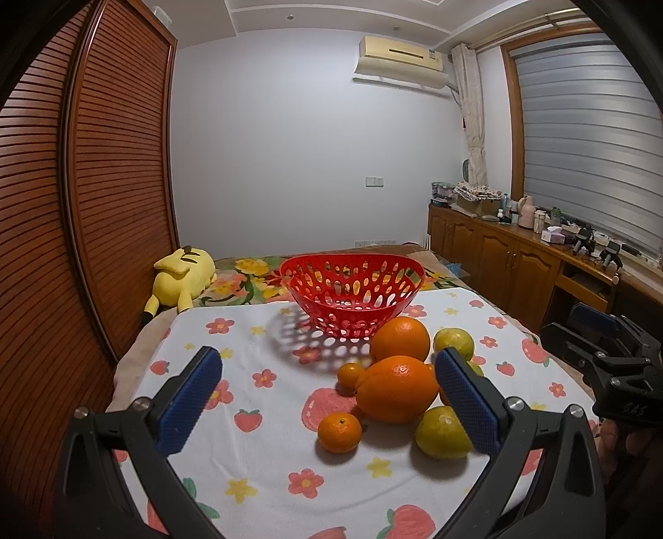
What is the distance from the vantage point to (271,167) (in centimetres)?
202.0

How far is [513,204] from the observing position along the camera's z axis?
62.42 inches

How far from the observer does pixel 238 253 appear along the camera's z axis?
89.58 inches

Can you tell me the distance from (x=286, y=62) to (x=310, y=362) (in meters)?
2.395

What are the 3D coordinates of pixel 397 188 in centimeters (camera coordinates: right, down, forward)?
(64.1, -82.8, 226.3)

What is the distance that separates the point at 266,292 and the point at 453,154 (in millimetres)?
2286

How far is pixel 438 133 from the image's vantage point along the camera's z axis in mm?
2082

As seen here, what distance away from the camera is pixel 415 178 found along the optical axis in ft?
7.363

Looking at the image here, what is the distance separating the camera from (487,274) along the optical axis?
63.58 inches

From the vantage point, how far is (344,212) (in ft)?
7.490

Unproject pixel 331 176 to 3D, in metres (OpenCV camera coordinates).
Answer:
(0.018, -0.872, 2.134)

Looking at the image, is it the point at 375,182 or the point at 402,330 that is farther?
the point at 375,182

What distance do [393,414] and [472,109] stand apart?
2.501 m

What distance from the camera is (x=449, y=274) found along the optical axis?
53.42 inches

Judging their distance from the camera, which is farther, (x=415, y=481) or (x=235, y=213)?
(x=235, y=213)

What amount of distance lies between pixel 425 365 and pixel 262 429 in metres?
0.200

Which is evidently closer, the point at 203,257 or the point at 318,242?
the point at 203,257

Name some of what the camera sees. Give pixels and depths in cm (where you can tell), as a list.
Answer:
- slatted wardrobe doors (83, 208)
- yellow plush toy (181, 277): 92.1 cm
- fruit-print cloth (257, 415): 26.6 cm
- red perforated basket (353, 291): 53.1 cm
- wooden sideboard (519, 261): 129.1 cm
